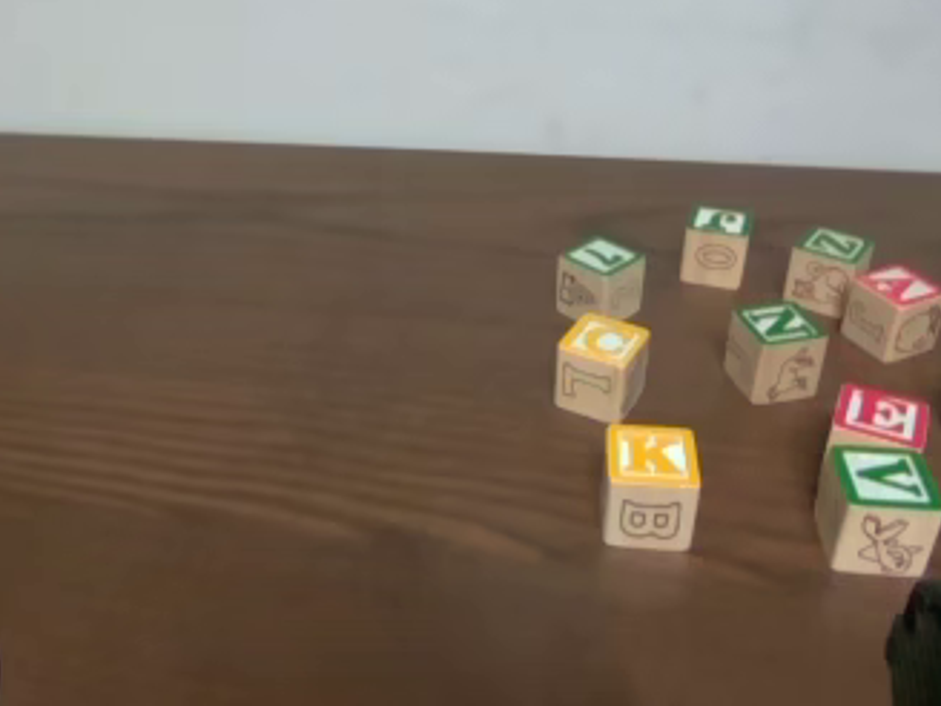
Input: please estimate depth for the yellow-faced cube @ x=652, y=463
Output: ~31.3 centimeters.
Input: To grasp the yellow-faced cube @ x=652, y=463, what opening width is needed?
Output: ~3.1 centimeters.
